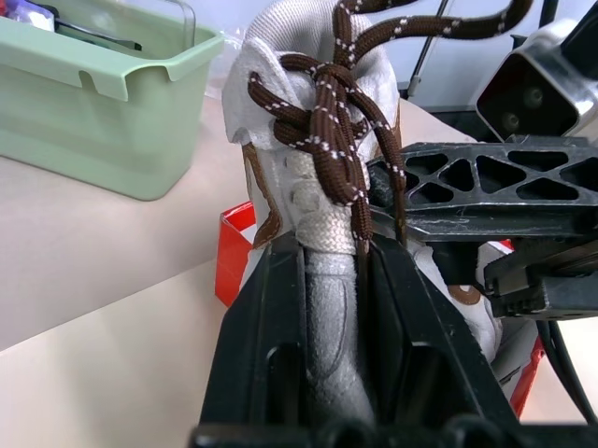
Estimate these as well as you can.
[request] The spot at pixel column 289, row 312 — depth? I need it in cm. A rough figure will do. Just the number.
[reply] 6
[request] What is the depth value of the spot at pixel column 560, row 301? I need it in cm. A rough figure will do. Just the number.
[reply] 11
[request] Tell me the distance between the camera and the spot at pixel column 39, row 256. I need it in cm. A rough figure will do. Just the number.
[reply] 28
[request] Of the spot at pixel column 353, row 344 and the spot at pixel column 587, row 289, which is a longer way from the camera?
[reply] spot at pixel column 587, row 289
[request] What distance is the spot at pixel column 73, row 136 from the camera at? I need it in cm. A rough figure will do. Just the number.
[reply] 29
